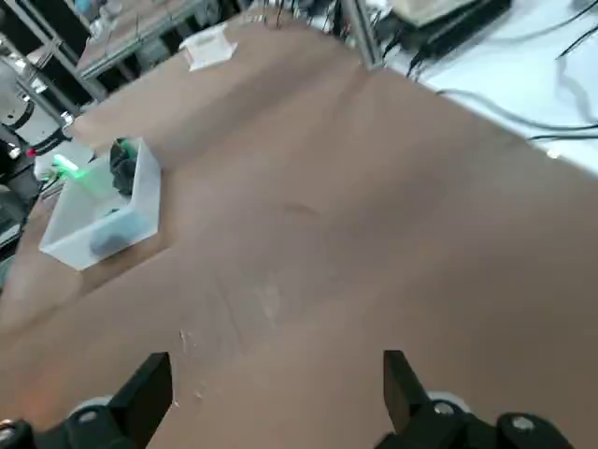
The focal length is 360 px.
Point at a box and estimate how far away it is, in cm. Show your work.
Location: (94, 224)
Edge pixels: (39, 248), (160, 175)
Span in pixels = sqrt((160 - 39)^2 + (248 - 175)^2) = 141 px
Actual span ≈ 32.7 cm
Depth = focal length * actual span / span in pixels = 360 * 32.7 / 141 = 83.5 cm
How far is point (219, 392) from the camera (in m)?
0.517
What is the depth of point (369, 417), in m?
0.415
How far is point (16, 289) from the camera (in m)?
0.956
